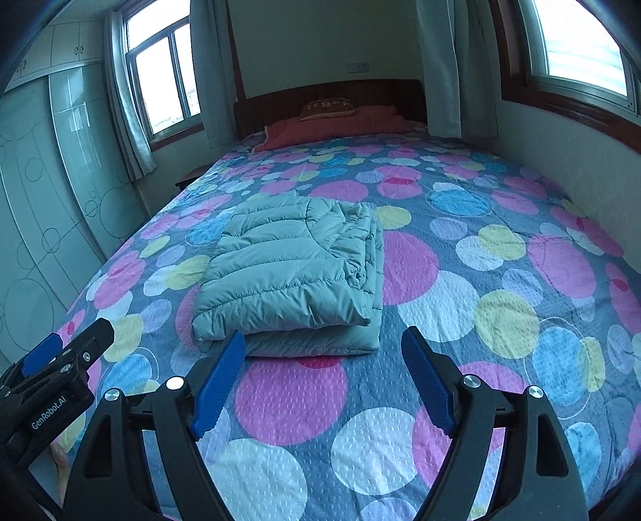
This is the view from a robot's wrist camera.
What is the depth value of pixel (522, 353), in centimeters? approximately 21.0 centimeters
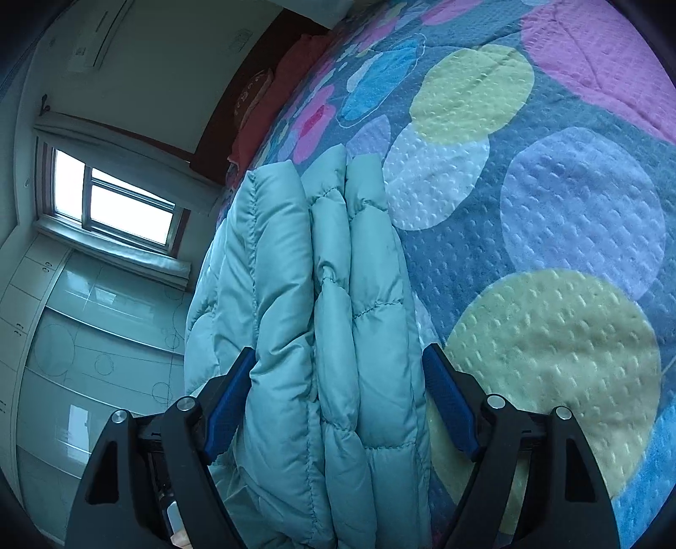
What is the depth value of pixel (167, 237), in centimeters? approximately 207.0 centimeters
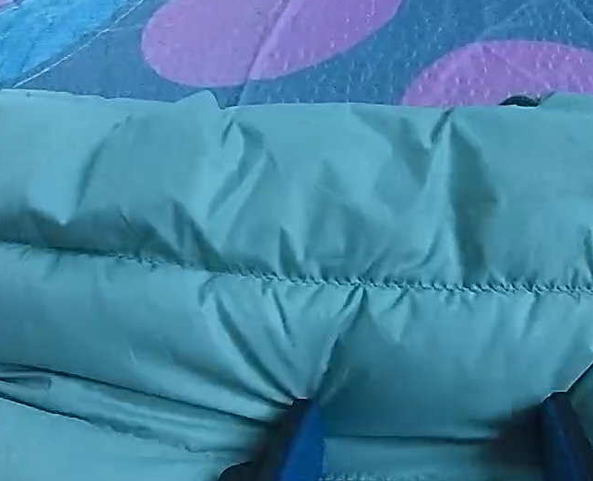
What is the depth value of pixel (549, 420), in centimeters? approximately 9.4 centimeters
